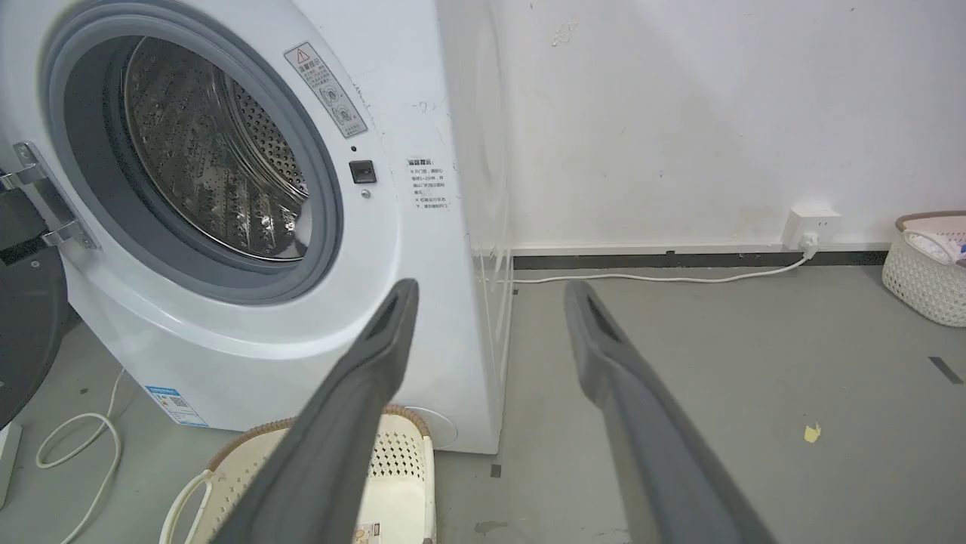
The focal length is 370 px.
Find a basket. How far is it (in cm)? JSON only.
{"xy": [397, 508], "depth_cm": 53.5}
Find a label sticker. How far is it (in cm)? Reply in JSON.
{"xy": [303, 57], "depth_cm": 30.2}
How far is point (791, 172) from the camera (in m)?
0.782
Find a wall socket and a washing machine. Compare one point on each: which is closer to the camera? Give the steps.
Wall socket: at (810, 220), depth ≈ 80.1 cm
Washing machine: at (253, 157), depth ≈ 64.7 cm
Depths: 64.7 < 80.1
Answer: washing machine
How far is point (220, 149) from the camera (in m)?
0.602
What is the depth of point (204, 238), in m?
0.537
